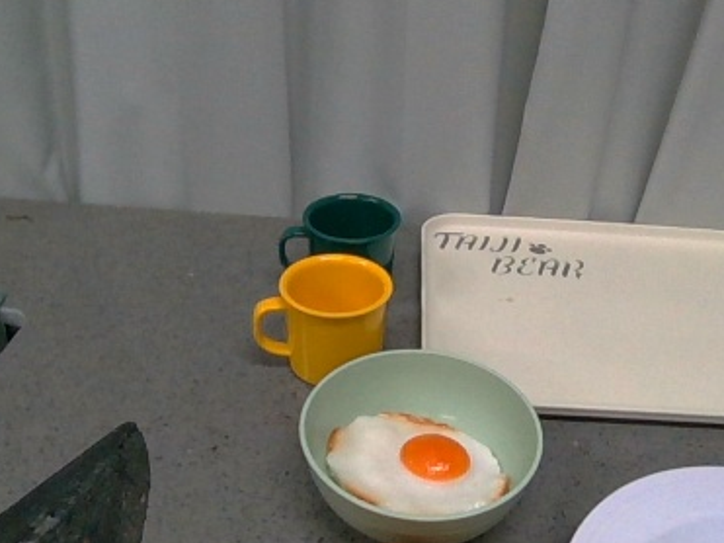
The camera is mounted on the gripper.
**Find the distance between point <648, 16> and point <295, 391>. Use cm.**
42.2

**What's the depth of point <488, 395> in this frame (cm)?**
47.2

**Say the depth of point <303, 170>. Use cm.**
75.5

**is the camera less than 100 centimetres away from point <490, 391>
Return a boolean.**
True

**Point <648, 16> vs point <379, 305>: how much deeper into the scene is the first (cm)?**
12.4

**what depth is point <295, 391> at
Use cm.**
54.0

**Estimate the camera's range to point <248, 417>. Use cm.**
51.7

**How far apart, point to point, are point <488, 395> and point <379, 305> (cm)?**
9.7

